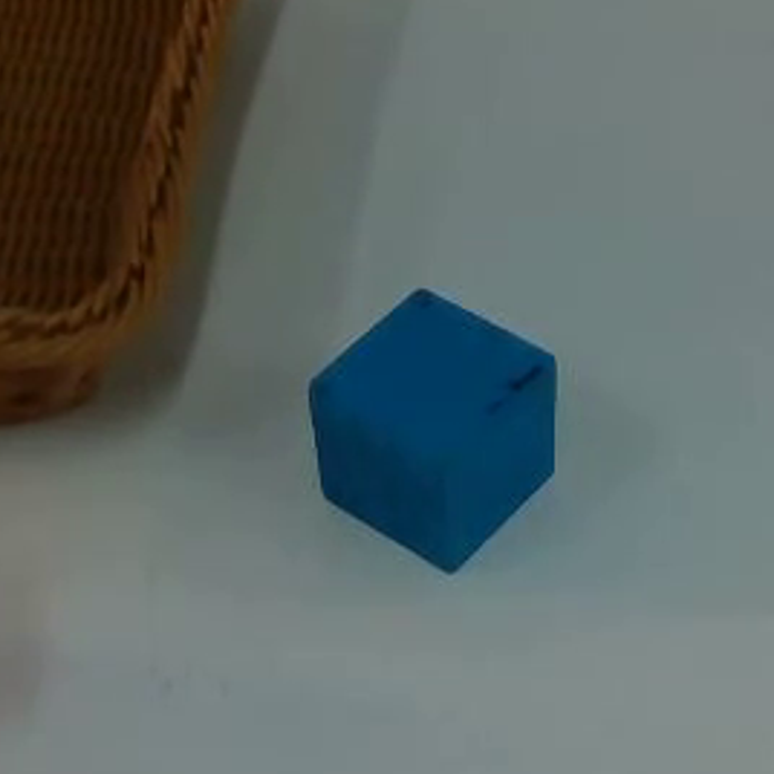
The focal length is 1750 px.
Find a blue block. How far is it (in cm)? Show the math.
Position in the image: (437, 408)
Edge pixels: (351, 509), (520, 339)
Size in pixels = sqrt((520 - 351)^2 + (509 - 339)^2) = 240 px
Physical size ≈ 7.0 cm
Depth = focal length * physical size / size in pixels = 1750 * 7.0 / 240 = 51.0 cm
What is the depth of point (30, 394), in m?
0.52
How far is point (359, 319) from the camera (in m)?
0.57
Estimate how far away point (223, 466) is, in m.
0.53
